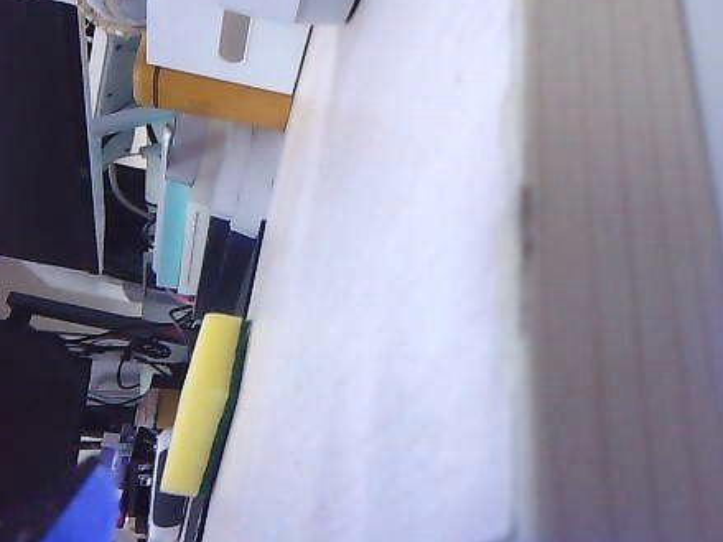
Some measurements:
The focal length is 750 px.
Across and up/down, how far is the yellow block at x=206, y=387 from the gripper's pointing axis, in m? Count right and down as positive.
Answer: (-0.159, 0.274)
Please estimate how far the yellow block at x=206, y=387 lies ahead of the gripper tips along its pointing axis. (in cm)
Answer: 26.0
